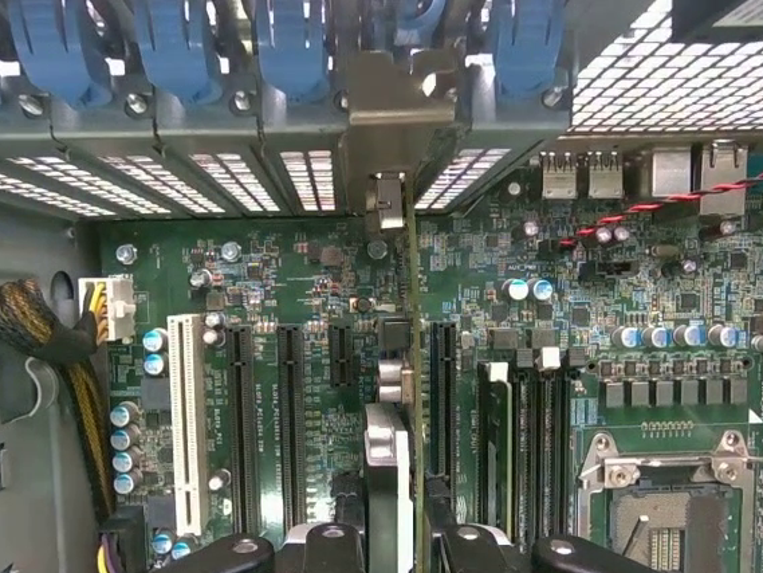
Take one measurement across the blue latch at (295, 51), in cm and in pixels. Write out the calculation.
Physical size ~ 1.2 cm
Opposite edges: (258, 51), (326, 51)
Apparent size = 326 - 258 = 68 px
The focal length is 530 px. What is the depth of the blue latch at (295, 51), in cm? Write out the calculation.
Distance = focal length * physical size / apparent size = 530 * 1.2 / 68 = 9.4 cm
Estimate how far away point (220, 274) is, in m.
0.211
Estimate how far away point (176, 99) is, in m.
0.101
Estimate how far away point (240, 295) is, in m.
0.212
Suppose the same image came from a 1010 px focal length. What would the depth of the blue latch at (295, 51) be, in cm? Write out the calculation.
Distance = focal length * physical size / apparent size = 1010 * 1.2 / 68 = 17.8 cm
